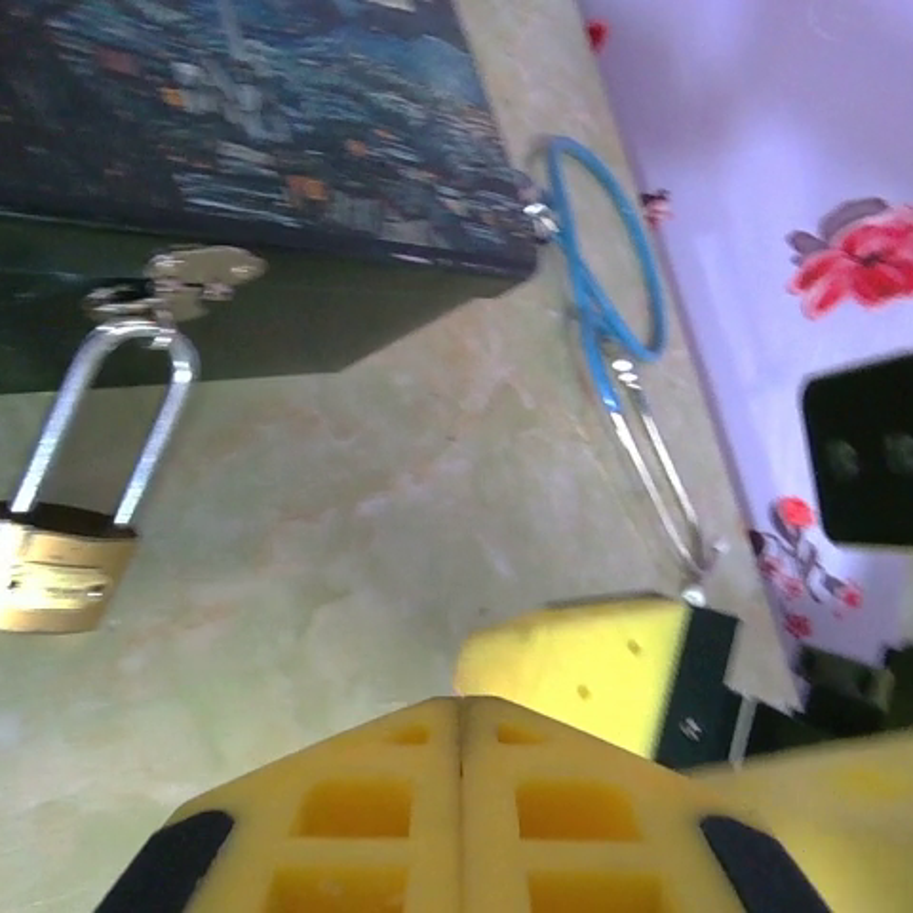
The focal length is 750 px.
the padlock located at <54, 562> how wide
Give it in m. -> About 0.024 metres, judging by the image.
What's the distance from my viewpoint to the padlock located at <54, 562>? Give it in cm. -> About 15.4 centimetres.
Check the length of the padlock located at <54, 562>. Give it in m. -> around 0.071 metres
